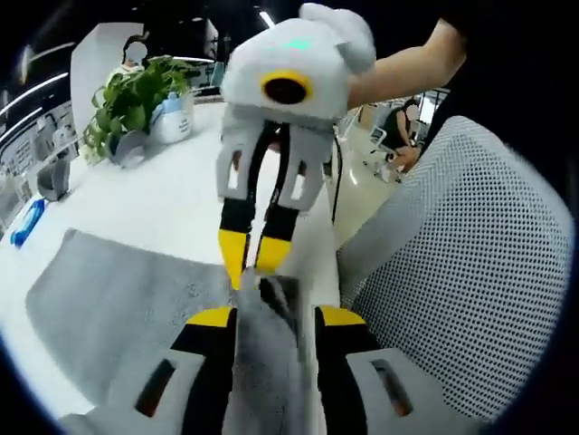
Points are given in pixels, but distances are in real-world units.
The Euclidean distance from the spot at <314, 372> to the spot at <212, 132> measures 65 cm.
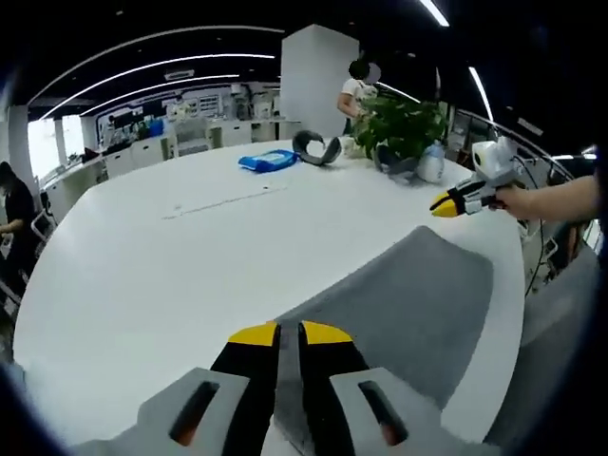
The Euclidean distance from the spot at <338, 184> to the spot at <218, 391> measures 50 cm.
